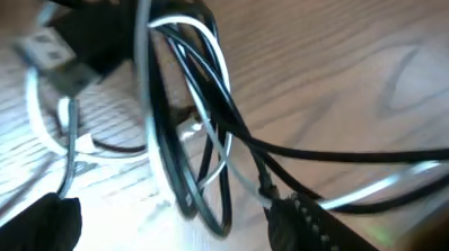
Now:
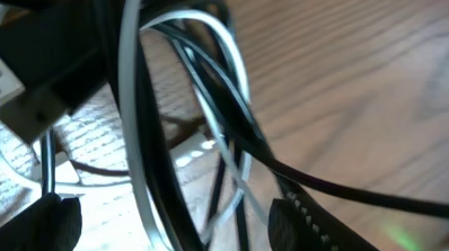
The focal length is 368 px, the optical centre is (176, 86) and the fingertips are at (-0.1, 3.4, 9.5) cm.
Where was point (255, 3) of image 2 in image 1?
[235, 15]
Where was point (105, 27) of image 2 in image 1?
[124, 24]
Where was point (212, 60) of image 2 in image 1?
[201, 57]
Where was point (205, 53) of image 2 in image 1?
[195, 51]
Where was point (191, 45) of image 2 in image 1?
[184, 44]
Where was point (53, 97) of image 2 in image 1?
[88, 68]
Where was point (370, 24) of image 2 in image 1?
[332, 34]
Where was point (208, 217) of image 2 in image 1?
[198, 180]
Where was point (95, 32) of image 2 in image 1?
[120, 26]
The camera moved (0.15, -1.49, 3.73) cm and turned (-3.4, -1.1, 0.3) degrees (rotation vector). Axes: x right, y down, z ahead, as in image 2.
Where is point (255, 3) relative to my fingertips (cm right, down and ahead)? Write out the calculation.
In image 1: (235, 15)
Lens distortion: small, but the parallax is too slight for a reliable depth
Depth by eye ~ 16.1 cm
Right of the camera = (x - centre x) * depth / focal length = (255 - 176) * 16.1 / 368 = 3.5 cm
Down from the camera = (y - centre y) * depth / focal length = (3 - 86) * 16.1 / 368 = -3.6 cm
Offset = (right, down, depth) - fingertips = (3.5, -3.6, 16.1) - (-0.1, 3.4, 9.5) = (3.6, -7.0, 6.6) cm
Between the fingers? no
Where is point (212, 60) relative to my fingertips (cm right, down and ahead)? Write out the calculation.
In image 1: (201, 57)
Lens distortion: small
Corrected for the turn = (201, 57) rotated by (3.4, 1.1, -0.3) degrees = (208, 35)
Parallax in y = 35 - 60 = -25 px
Pixels from centre = 35 - 86 = -51 px
Depth = (focal length * move down - pixels from centre * move ahead) / parallax = (368 * (-1.49) - (-51) * 3.73) / (-25) = (-548.32 - (-190.23)) / (-25) = -358.09 / (-25) = 14.3 cm
Right of the camera = (x - centre x) * depth / focal length = (212 - 176) * 14.3 / 368 = 1.4 cm
Down from the camera = (y - centre y) * depth / focal length = (60 - 86) * 14.3 / 368 = -1.0 cm
Offset = (right, down, depth) - fingertips = (1.4, -1.0, 14.3) - (-0.1, 3.4, 9.5) = (1.5, -4.4, 4.8) cm
Between the fingers? no
